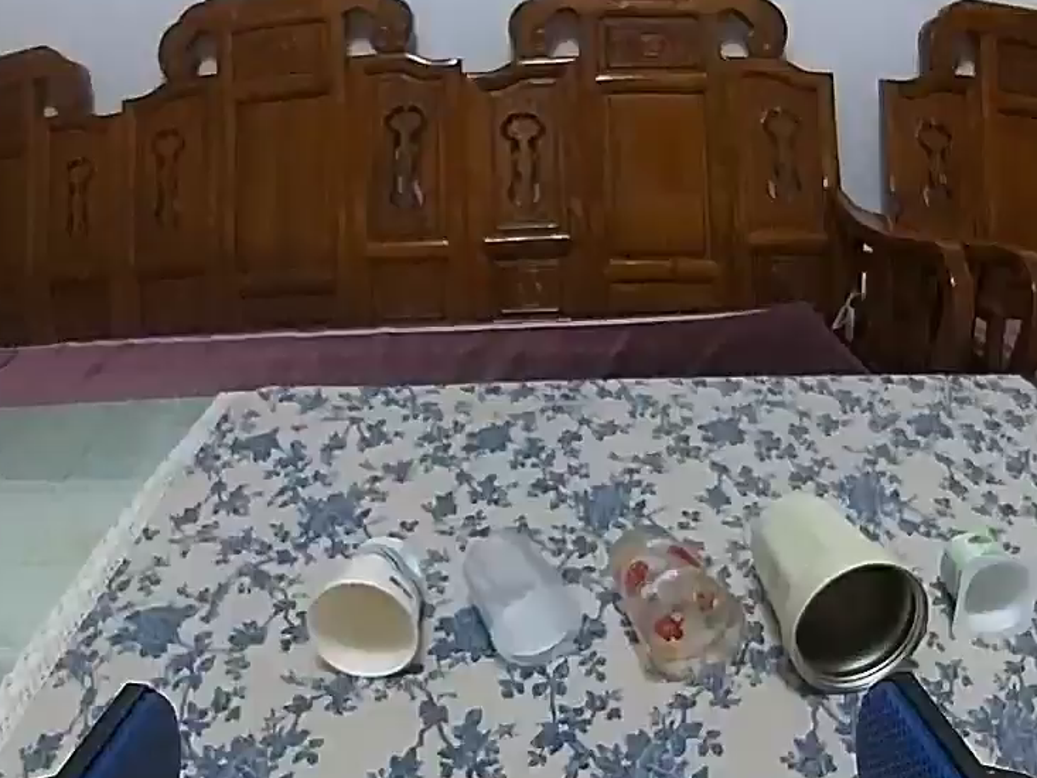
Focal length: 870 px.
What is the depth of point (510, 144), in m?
1.557
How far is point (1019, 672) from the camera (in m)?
0.497
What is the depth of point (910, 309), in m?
1.182
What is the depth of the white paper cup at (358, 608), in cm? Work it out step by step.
Actual size: about 7.1 cm
Opposite edges: (310, 608), (422, 608)
Apparent size = 422 - 310 = 112 px
Depth = focal length * actual size / apparent size = 870 * 7.1 / 112 = 55.2 cm
